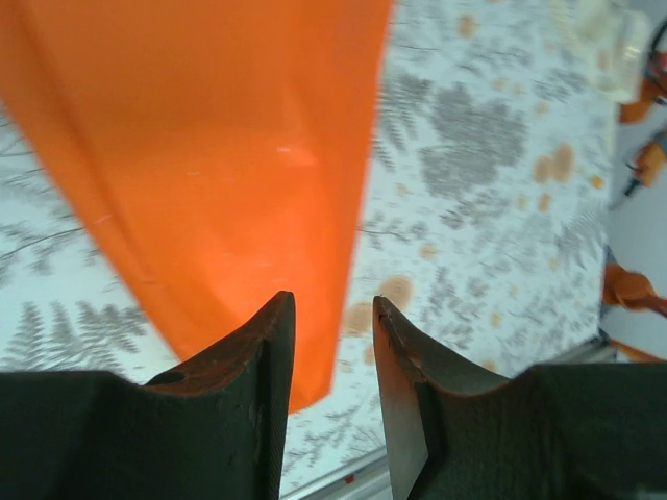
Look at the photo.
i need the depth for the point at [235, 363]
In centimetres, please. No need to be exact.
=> 8 cm
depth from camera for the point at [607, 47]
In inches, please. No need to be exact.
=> 19 in
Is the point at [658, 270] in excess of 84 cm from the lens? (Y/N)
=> N
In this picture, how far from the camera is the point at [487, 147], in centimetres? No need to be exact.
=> 40 cm
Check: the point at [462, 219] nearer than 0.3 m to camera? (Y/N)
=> N
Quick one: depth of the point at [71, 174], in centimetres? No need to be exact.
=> 21 cm
